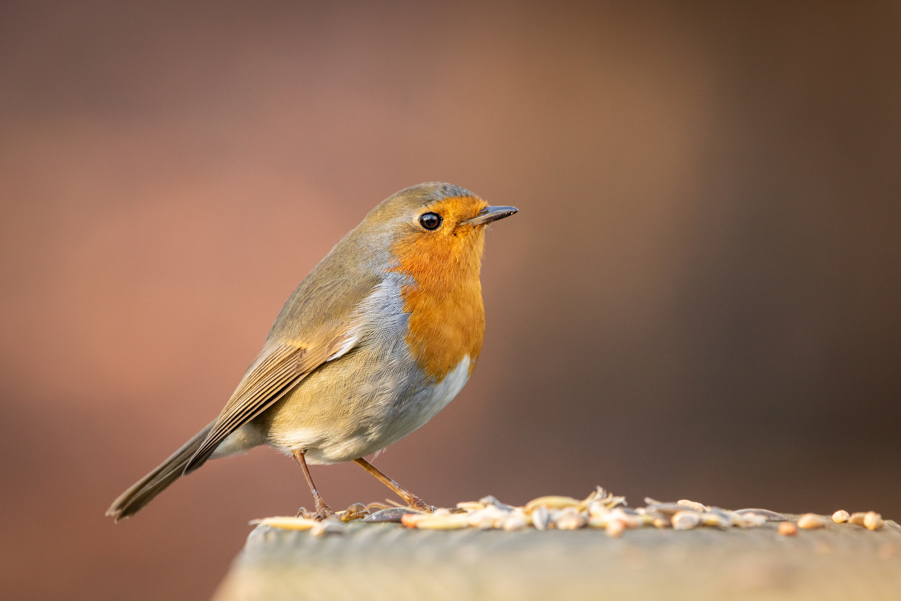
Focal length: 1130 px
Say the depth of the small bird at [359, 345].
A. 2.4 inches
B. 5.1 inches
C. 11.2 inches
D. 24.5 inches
C

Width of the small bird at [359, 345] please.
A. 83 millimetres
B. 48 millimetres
B

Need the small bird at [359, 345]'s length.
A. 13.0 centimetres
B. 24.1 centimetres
A

